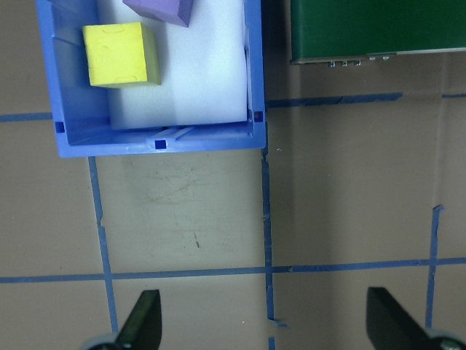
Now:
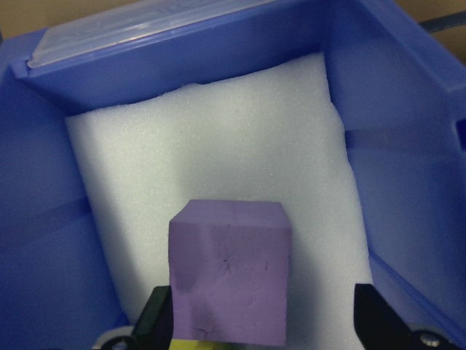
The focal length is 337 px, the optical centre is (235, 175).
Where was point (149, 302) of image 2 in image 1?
on the gripper
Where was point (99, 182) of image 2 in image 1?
out of view
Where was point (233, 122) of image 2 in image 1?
out of view
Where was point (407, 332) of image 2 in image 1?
on the gripper
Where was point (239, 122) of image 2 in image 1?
out of view
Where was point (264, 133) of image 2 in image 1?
out of view
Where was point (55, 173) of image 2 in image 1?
out of view
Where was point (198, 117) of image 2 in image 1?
out of view
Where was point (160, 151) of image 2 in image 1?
out of view
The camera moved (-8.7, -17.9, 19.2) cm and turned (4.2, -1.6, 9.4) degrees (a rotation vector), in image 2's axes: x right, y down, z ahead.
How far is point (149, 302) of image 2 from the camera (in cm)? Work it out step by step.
In image 1: it moves with the camera, so can't triangulate
Estimated depth ≈ 12.7 cm
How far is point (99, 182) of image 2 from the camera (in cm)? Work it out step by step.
In image 1: out of view, so can't triangulate
Estimated depth ≈ 22.2 cm
